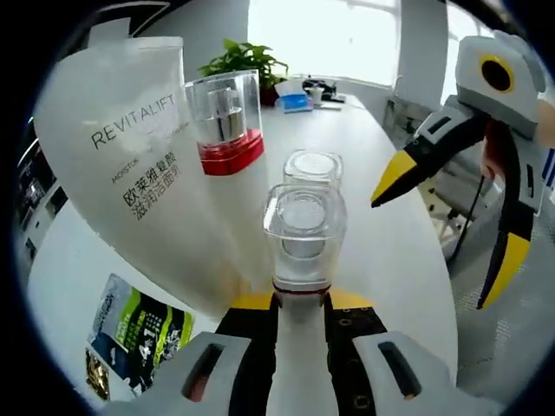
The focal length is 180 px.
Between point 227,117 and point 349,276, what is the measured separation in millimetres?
167

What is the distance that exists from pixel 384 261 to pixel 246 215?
15.7cm

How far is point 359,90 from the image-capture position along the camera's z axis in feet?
5.259

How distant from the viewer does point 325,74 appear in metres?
1.612

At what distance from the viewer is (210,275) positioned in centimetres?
7.0

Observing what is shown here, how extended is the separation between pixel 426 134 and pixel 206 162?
15.0 cm

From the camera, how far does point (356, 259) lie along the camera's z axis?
182 mm

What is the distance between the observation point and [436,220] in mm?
1202

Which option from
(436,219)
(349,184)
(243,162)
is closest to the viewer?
(243,162)

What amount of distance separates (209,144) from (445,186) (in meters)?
1.296

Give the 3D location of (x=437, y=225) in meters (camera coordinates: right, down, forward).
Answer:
(1.157, 0.103, 1.163)

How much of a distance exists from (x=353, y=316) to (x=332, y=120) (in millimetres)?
638

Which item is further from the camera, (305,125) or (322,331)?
(305,125)

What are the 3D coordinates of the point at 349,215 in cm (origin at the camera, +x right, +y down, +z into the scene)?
(7.1, 0.3, 23.1)

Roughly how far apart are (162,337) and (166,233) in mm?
153

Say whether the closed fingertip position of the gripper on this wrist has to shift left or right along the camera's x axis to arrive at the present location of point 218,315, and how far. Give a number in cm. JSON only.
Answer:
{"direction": "left", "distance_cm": 4.2}

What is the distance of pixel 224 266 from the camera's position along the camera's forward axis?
8.1cm

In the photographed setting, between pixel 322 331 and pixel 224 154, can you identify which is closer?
pixel 224 154

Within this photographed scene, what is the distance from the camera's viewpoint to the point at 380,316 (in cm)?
13.5

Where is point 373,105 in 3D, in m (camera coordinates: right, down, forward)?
(0.879, -1.216, 1.675)

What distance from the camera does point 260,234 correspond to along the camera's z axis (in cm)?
11.5

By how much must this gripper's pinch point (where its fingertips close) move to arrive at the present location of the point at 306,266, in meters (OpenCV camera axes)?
(0.007, -0.029, -0.054)

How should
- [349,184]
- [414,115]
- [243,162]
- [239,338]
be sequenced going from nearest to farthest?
[239,338] < [243,162] < [349,184] < [414,115]

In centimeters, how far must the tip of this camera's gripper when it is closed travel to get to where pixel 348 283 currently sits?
6.8

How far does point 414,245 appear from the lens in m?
0.192

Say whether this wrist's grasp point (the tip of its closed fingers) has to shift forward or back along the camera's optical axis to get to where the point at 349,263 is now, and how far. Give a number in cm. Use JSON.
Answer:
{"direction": "forward", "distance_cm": 5.5}
